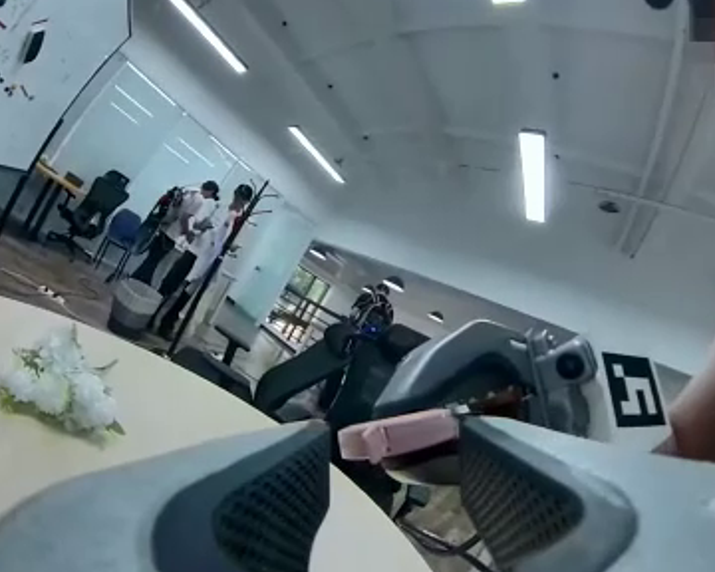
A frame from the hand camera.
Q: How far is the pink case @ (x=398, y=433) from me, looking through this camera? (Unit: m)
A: around 0.111 m
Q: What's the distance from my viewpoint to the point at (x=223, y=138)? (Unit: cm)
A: around 422.4 cm
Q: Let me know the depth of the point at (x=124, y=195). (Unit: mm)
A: around 3085 mm
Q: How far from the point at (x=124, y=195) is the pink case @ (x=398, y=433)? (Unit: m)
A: around 4.239 m
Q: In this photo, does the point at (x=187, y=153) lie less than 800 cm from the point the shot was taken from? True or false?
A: true
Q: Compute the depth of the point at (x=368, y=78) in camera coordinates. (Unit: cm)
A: around 336.4 cm
